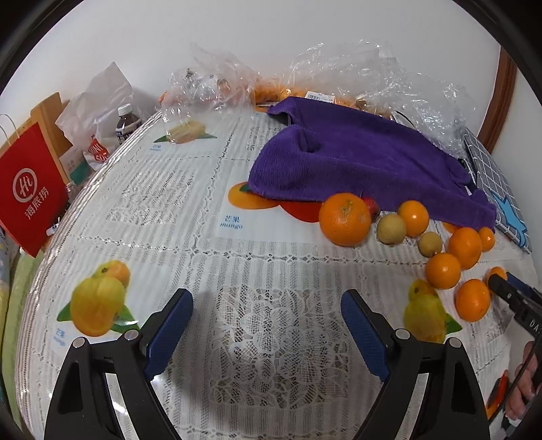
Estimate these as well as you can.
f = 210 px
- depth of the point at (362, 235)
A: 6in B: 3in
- A
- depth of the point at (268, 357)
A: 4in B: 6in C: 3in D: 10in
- A
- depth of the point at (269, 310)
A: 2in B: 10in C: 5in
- C
